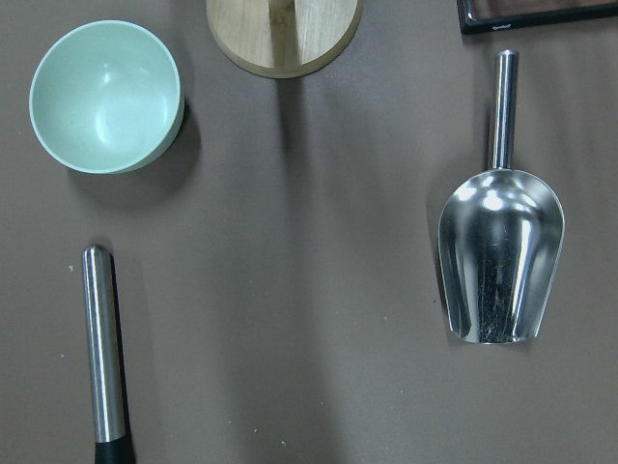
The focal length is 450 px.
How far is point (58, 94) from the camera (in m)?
0.40
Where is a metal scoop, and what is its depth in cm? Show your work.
Pixel: (500, 234)
Endpoints: (459, 188), (562, 214)
Span in the image = √((562 − 459)² + (214 − 188)²) = 106 px
True span ≈ 8.0 cm
Depth = focal length × true span ÷ span in the image = 450 × 8.0 ÷ 106 = 34.0 cm
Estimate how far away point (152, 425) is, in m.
0.40
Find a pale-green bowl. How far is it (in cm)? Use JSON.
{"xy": [108, 101], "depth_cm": 42.5}
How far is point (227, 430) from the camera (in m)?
0.40
